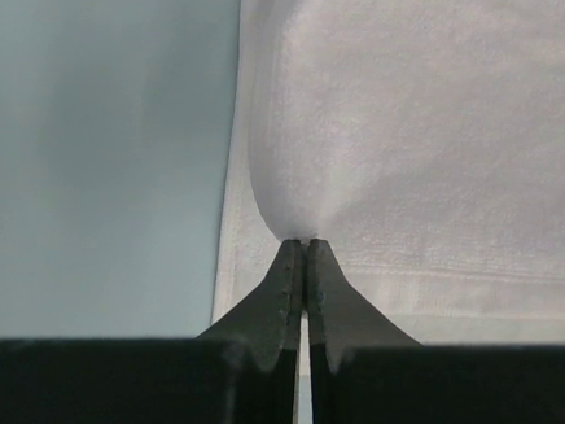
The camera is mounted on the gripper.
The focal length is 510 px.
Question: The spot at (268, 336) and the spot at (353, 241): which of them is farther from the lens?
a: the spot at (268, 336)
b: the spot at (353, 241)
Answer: b

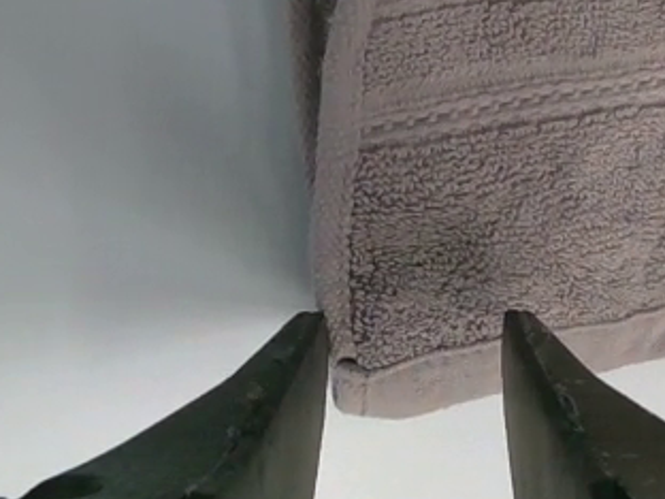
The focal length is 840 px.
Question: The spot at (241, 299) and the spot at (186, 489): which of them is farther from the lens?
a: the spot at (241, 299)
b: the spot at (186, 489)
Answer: a

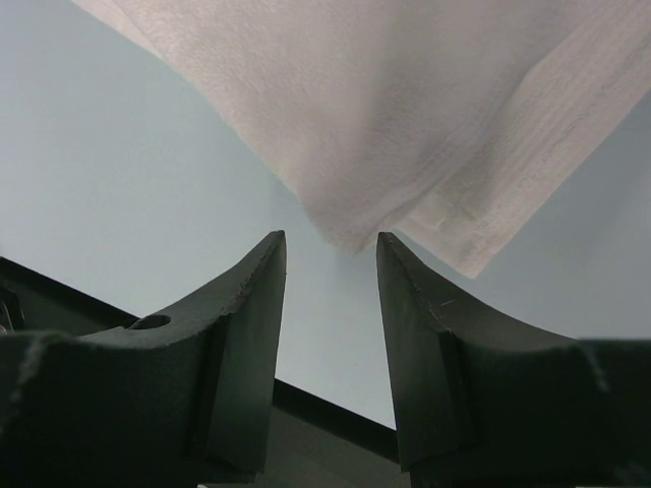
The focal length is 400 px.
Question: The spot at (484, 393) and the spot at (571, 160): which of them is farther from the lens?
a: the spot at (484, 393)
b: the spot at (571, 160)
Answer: b

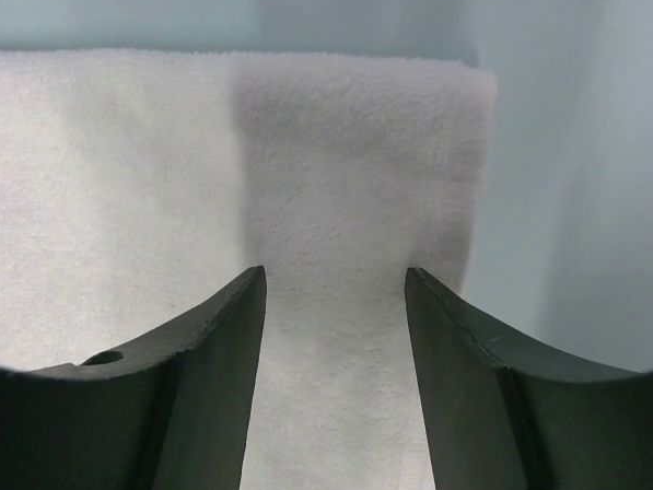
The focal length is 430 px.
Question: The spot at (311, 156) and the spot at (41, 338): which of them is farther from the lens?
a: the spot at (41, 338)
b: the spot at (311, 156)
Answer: a

